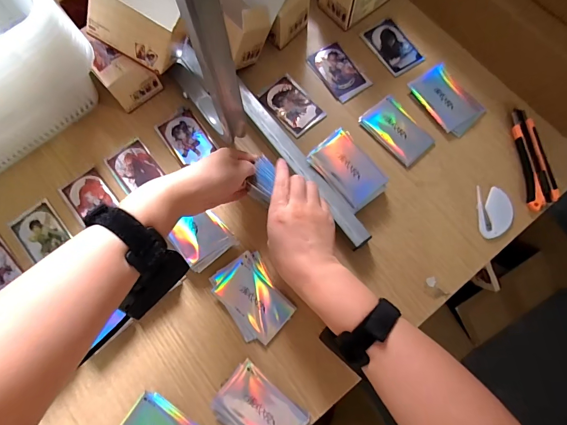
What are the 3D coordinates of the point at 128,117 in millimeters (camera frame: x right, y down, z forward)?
(-231, -142, 508)

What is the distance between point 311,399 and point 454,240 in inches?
10.86

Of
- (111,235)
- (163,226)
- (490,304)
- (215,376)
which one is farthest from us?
(490,304)

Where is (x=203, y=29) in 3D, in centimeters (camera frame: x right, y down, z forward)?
(-5.9, -13.5, 25.1)

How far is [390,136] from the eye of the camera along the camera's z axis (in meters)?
0.491

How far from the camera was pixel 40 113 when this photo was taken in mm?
428

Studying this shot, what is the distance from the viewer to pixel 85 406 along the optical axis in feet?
1.339

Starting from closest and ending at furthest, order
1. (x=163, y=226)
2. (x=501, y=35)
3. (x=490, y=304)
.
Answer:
(x=163, y=226) → (x=501, y=35) → (x=490, y=304)

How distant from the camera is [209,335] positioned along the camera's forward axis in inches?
16.76

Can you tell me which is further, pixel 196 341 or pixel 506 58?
pixel 506 58

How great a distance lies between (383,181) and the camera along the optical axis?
45.0cm

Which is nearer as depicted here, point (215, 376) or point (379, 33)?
point (215, 376)

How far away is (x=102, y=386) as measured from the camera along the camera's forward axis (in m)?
0.415

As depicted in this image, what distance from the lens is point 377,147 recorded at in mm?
490

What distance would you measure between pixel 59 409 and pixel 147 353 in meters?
0.114

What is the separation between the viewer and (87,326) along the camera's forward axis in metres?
0.232

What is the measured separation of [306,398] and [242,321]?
0.390 ft

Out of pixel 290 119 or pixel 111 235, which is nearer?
pixel 111 235

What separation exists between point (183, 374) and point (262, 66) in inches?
17.62

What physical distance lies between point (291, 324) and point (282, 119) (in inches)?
11.30

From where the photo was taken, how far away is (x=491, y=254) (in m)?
0.455

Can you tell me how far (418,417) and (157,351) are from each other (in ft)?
0.990

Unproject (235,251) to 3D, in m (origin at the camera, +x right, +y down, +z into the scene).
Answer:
(-0.064, 0.052, 0.453)
